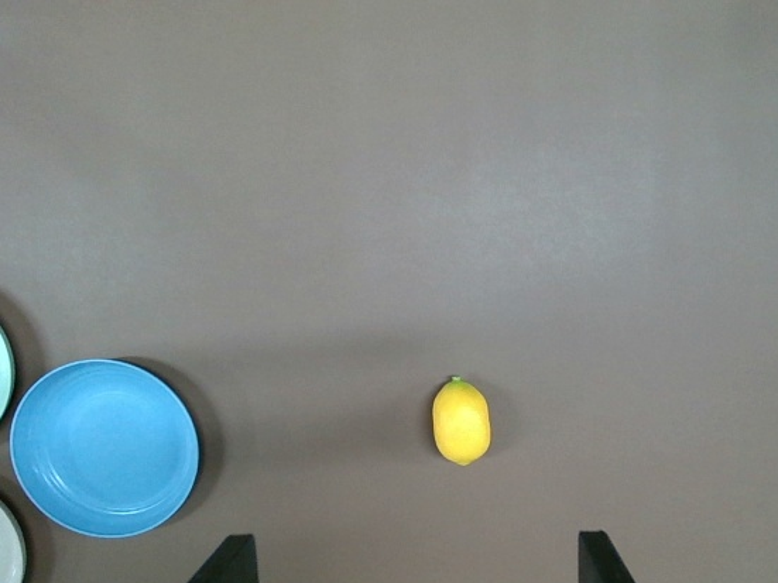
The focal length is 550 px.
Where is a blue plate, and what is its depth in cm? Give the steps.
Position in the image: (102, 436)
Edge pixels: (10, 448), (198, 448)
Size in pixels = 198 - 10 = 188 px
Physical size: about 19.8 cm
Distance from the camera = focal length * physical size / size in pixels = 550 * 19.8 / 188 = 57.9 cm
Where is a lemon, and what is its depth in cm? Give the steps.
Position in the image: (459, 405)
Edge pixels: (458, 377), (464, 464)
Size in pixels = sqrt((464 - 458)^2 + (464 - 377)^2) = 87 px
Physical size: about 9.1 cm
Distance from the camera = focal length * physical size / size in pixels = 550 * 9.1 / 87 = 57.5 cm
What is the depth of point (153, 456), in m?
0.599
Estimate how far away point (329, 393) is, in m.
0.604
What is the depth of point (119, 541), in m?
0.619
